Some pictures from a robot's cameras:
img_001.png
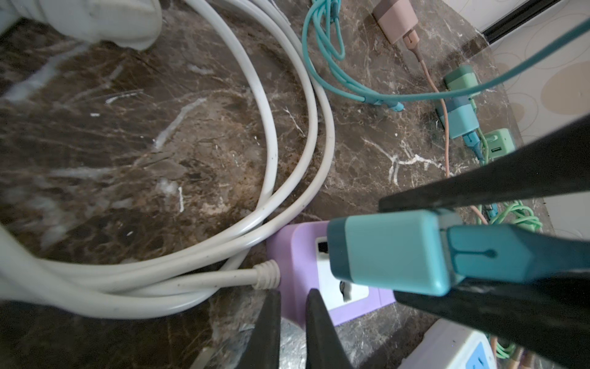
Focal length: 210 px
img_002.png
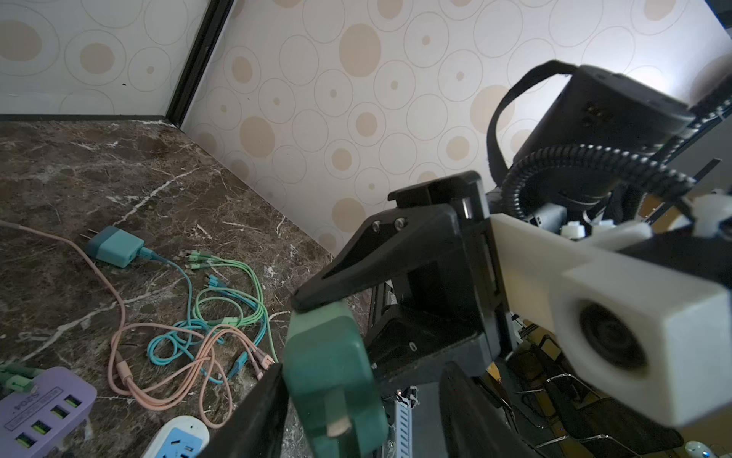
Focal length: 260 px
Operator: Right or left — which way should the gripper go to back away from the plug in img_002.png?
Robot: right
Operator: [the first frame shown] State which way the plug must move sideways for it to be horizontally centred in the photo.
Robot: left
